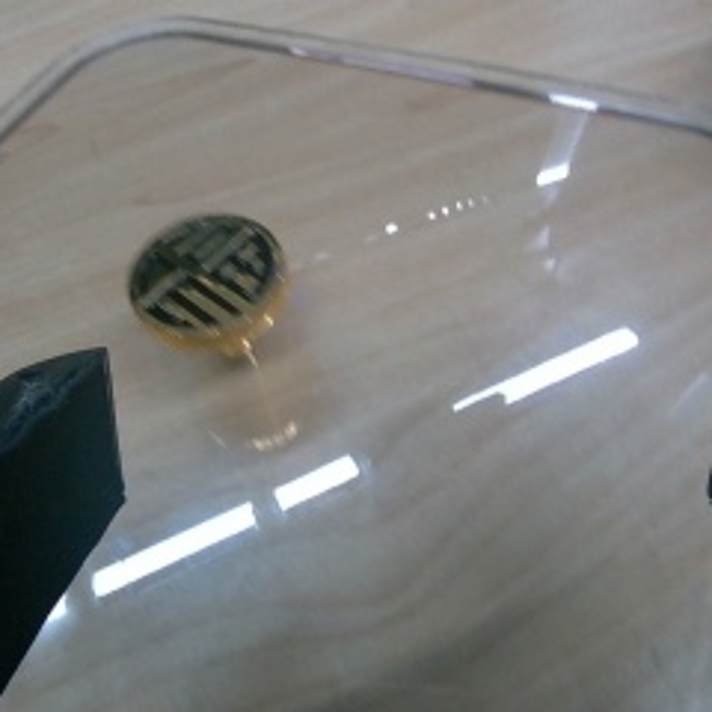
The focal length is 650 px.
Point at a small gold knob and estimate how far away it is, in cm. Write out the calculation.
Pixel: (212, 280)
Edge pixels: (134, 266), (283, 295)
Apparent size = √((283 - 134)² + (295 - 266)²) = 152 px
True size ≈ 3.2 cm
Depth = focal length × true size / apparent size = 650 × 3.2 / 152 = 13.7 cm
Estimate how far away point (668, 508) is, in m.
0.133
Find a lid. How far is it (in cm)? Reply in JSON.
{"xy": [396, 369], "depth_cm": 15.6}
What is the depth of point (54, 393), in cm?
7.2
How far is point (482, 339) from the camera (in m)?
0.159
